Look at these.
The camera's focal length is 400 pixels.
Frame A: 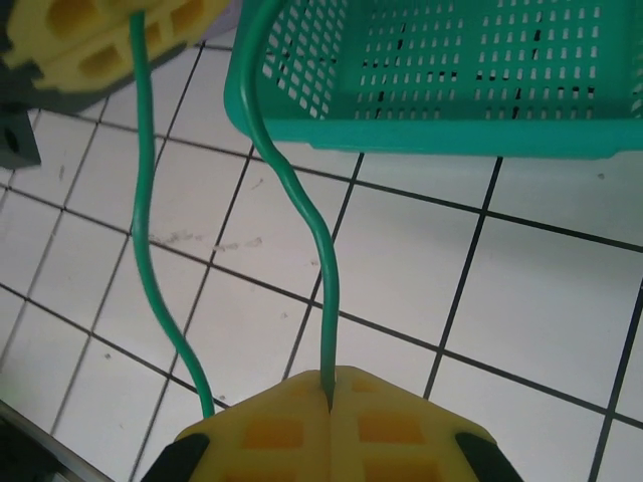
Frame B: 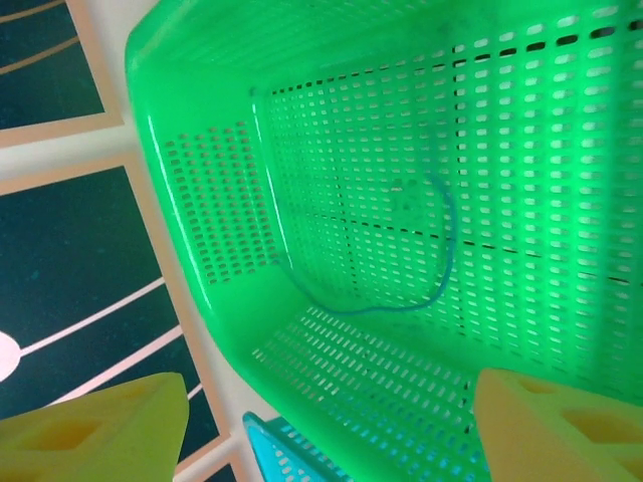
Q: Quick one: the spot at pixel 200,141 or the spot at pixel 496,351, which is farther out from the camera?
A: The spot at pixel 200,141
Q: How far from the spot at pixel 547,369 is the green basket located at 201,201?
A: About 27.5 cm
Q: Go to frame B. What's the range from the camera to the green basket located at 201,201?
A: About 33.6 cm
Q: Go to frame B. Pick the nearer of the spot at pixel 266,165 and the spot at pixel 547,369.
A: The spot at pixel 547,369
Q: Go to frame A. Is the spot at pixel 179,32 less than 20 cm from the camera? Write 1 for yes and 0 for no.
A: 1
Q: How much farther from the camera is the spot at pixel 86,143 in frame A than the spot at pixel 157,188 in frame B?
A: 9.7 cm
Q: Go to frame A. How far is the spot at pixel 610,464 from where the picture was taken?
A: About 22.6 cm
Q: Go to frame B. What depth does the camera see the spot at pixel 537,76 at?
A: About 16.6 cm
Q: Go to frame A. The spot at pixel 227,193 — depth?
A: About 35.0 cm
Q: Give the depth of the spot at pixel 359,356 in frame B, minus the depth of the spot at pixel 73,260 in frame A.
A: -10.4 cm
